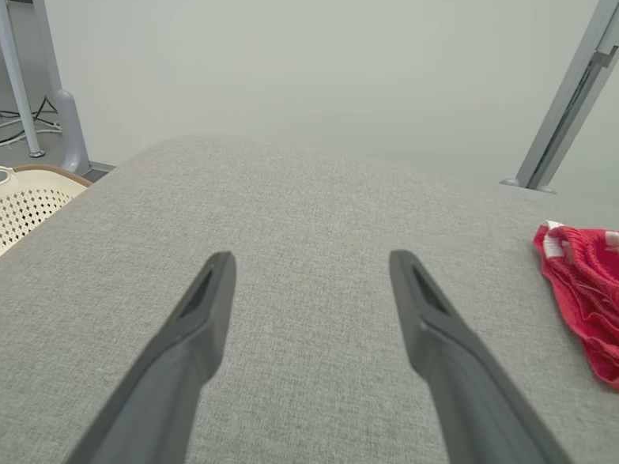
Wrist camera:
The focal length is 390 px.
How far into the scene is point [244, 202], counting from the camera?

It's about 34.7 cm away.

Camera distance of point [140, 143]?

Around 90.2 cm.

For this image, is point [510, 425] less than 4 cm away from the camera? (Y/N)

N.

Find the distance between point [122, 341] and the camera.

Looks like 22.2 cm.

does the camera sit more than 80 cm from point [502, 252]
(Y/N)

N.

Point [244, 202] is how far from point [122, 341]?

My estimate is 16.1 cm.

